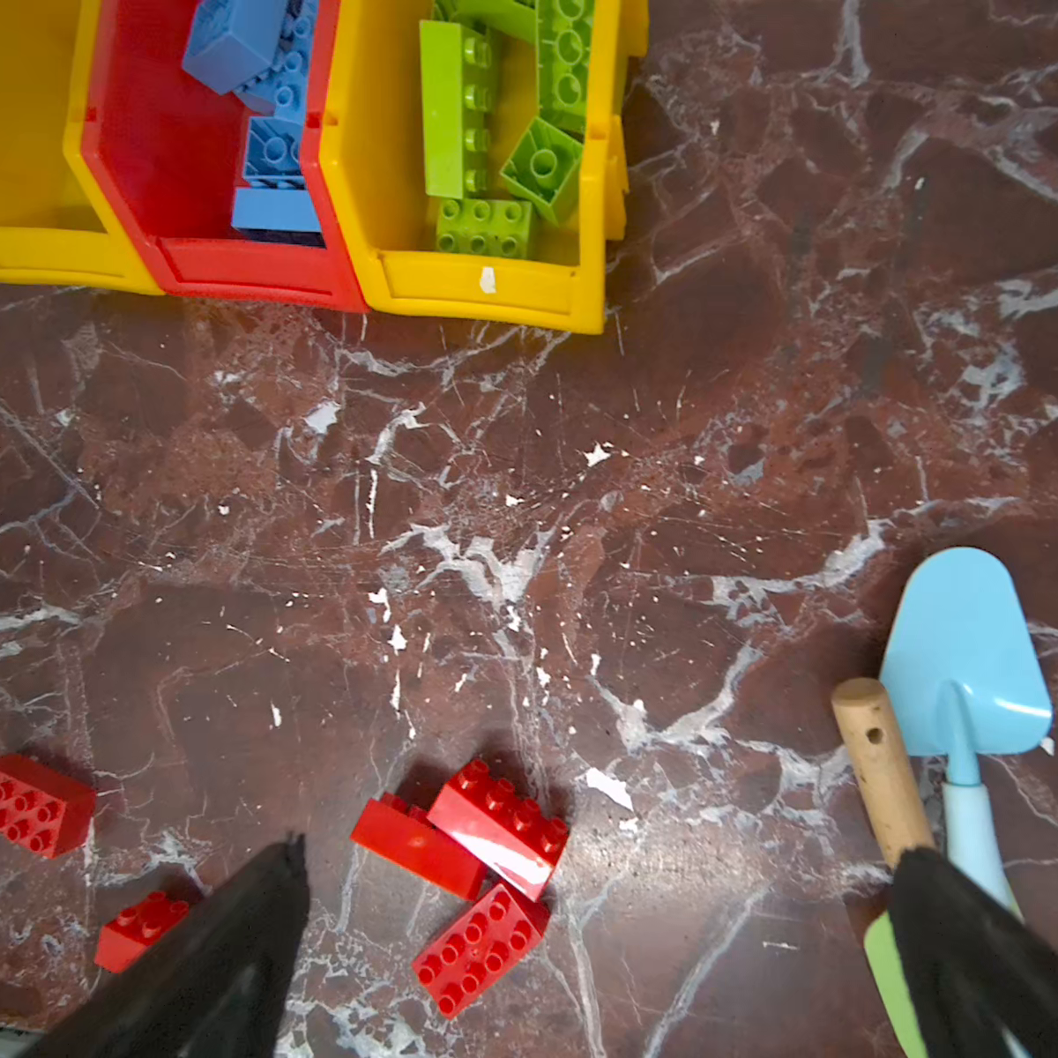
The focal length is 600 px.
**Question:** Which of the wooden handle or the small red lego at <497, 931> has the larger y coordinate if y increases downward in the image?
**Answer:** The small red lego.

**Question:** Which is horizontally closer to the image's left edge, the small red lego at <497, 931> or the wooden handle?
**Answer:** The small red lego.

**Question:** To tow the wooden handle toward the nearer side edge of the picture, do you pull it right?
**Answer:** Yes.

